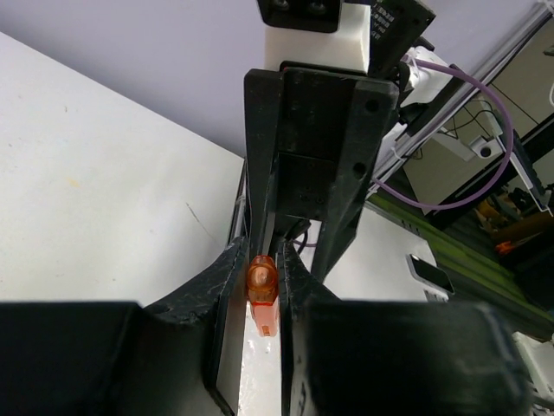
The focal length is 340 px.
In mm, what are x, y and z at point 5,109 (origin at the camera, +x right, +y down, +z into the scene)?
(-411, -154, 509)

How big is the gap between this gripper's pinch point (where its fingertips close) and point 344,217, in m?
0.072

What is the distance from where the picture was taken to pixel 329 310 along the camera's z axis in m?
0.034

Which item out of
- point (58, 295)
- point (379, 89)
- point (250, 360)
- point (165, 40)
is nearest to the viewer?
point (379, 89)

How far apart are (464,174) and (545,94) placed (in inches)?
35.27

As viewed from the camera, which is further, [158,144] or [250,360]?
[158,144]

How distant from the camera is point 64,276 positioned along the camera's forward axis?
40.1 cm

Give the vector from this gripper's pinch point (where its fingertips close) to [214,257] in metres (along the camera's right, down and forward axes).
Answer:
(-0.094, 0.058, 0.395)

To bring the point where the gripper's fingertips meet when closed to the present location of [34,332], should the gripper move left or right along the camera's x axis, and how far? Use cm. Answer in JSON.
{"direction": "left", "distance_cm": 1.7}

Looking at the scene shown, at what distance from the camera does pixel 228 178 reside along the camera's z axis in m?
0.696

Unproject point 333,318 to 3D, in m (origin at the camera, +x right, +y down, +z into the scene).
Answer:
(0.005, 0.010, 0.033)

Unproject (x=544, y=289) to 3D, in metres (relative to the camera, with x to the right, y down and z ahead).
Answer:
(2.926, 0.852, 3.684)

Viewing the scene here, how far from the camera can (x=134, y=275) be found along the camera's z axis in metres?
0.450

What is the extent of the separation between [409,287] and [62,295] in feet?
2.304

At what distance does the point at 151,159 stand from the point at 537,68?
11.645 feet

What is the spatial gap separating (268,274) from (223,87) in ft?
2.117

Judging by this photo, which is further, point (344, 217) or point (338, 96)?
point (344, 217)

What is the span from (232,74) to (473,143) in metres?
0.581

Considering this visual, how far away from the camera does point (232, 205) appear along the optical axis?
64.8cm

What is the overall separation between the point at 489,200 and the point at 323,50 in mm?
5195

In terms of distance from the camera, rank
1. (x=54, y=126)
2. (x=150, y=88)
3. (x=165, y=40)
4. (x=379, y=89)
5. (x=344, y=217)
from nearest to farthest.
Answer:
(x=379, y=89)
(x=344, y=217)
(x=54, y=126)
(x=165, y=40)
(x=150, y=88)

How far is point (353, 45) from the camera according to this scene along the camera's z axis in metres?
0.174

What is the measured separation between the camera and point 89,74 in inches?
27.23

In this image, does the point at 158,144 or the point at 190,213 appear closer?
the point at 190,213

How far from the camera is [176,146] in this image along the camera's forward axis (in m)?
0.670

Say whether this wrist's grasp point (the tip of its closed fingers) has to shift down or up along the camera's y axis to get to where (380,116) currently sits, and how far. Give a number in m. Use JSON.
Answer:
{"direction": "up", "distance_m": 0.065}

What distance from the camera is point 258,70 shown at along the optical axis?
178 mm
